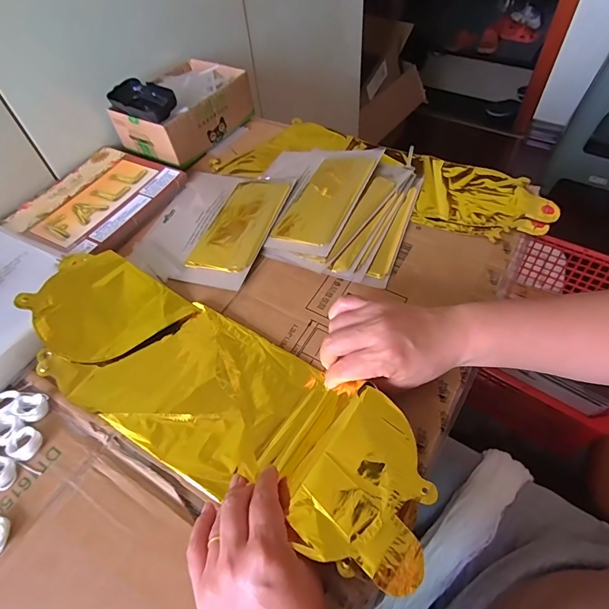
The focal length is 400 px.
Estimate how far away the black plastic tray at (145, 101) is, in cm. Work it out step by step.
Edges: (109, 91), (173, 109)
Actual span ≈ 9.3 cm
Span in pixels = √((173 − 109)² + (109 − 91)²) = 66 px
Distance = focal length × actual span / span in pixels = 400 × 9.3 / 66 = 56.4 cm
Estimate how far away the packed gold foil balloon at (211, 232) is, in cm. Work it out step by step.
Edges: (128, 258), (293, 180)
Actual span ≈ 22.8 cm
Span in pixels = √((293 − 128)² + (258 − 180)²) = 183 px
Distance = focal length × actual span / span in pixels = 400 × 22.8 / 183 = 49.8 cm
